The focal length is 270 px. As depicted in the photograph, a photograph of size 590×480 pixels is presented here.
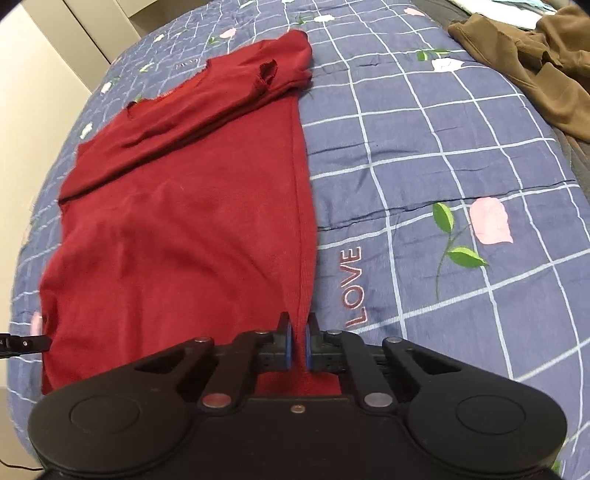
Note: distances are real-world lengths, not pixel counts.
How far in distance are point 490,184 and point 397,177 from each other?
0.086 m

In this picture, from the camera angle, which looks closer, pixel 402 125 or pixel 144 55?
pixel 402 125

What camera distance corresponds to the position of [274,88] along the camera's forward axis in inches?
10.56

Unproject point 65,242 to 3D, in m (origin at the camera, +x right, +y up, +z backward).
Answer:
(-0.311, 0.016, -0.270)

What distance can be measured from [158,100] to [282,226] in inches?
15.64

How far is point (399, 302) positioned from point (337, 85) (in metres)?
0.249

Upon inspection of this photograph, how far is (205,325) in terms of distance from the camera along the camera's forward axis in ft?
0.584

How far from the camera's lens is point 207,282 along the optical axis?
206 millimetres

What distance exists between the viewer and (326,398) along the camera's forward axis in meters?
0.058

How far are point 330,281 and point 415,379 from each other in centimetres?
13.3

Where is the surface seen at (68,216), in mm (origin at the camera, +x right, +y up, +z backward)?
(-370, 60, -325)

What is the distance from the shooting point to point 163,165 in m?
0.297

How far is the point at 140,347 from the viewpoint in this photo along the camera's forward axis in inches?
7.64

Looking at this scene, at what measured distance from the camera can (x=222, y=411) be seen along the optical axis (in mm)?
52

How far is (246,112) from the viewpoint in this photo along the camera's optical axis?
280 mm

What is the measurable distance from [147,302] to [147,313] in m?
0.010

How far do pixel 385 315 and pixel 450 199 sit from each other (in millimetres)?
107

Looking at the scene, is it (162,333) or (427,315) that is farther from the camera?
(162,333)

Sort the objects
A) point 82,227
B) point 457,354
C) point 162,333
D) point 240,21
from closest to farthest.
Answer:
point 457,354 → point 162,333 → point 82,227 → point 240,21

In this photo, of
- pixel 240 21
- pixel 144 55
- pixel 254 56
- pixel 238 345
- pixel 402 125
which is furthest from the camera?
pixel 144 55

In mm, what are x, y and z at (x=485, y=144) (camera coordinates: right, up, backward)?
(178, 104, -203)

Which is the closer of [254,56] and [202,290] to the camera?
[202,290]

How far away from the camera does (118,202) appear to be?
0.295 m
